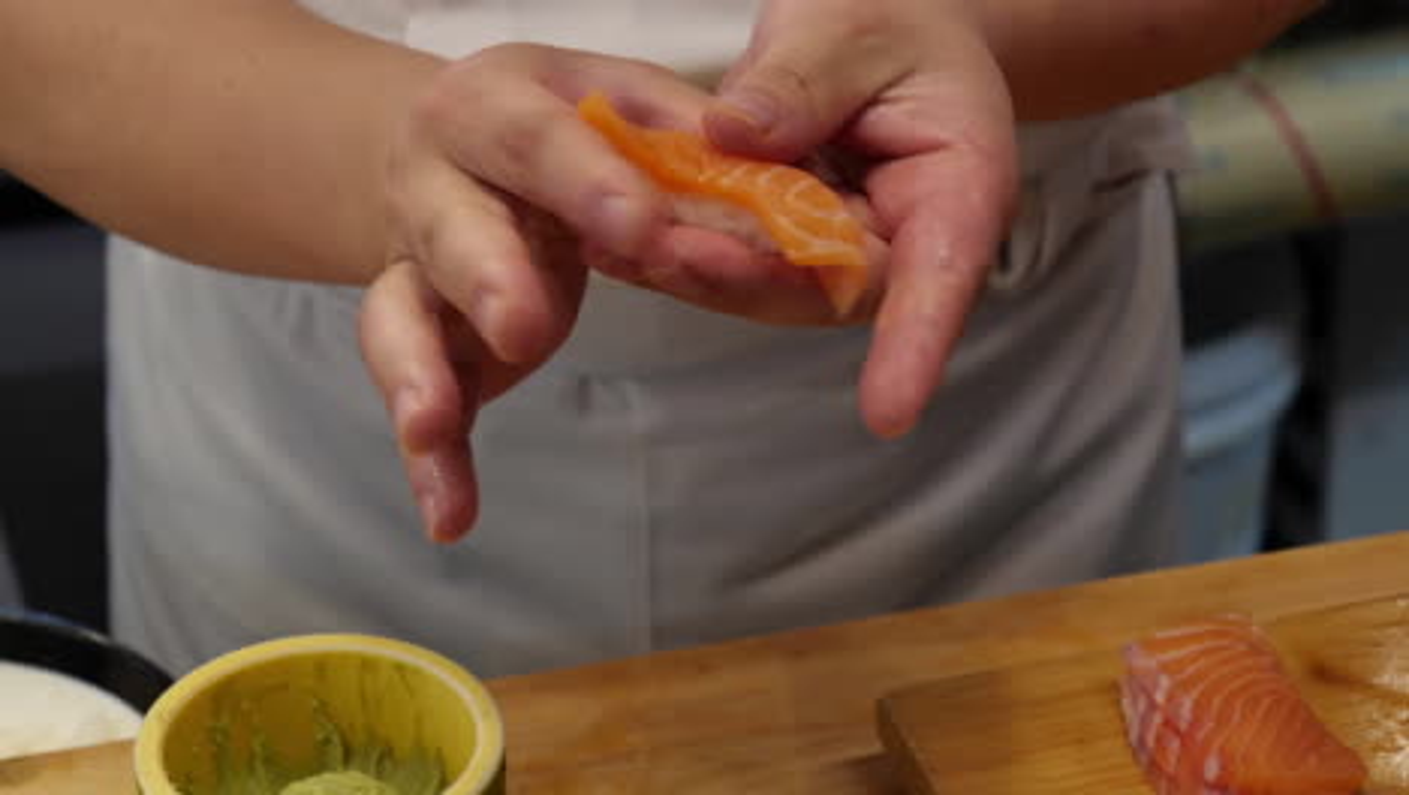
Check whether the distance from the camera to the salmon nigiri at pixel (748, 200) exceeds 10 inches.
yes
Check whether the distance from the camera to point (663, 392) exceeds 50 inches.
no
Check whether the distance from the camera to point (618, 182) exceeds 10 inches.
yes
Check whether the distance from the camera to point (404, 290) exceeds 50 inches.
no
